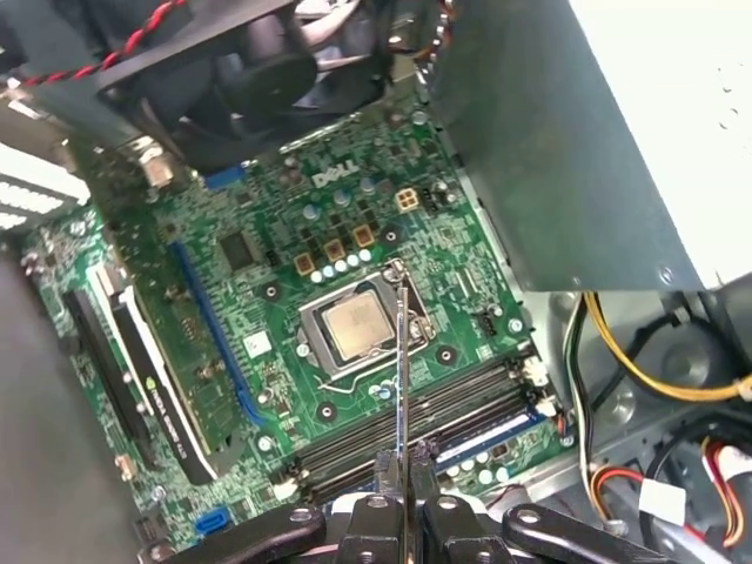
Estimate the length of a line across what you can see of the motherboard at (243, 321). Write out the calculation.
Real span ≈ 24.8 cm
Opposite edges: (68, 354), (501, 274)
Span in the image = √((501 - 68)² + (354 - 274)²) = 440 px
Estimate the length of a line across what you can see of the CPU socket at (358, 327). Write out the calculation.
Real span ≈ 6.7 cm
Opposite edges: (311, 351), (419, 298)
Span in the image = √((419 - 311)² + (351 - 298)²) = 120 px
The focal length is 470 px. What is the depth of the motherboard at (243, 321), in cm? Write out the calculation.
Distance from the camera = focal length × real span / span in the image = 470 × 24.8 / 440 = 26.5 cm
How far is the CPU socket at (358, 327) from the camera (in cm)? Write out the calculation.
Distance from the camera = focal length × real span / span in the image = 470 × 6.7 / 120 = 26.2 cm
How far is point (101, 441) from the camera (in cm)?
26.0
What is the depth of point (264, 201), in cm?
26.6
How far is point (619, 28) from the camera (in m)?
0.128
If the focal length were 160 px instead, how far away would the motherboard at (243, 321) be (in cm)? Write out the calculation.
Distance from the camera = focal length × real span / span in the image = 160 × 24.8 / 440 = 9.0 cm
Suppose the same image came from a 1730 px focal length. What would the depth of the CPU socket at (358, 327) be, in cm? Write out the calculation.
Distance from the camera = focal length × real span / span in the image = 1730 × 6.7 / 120 = 96.6 cm
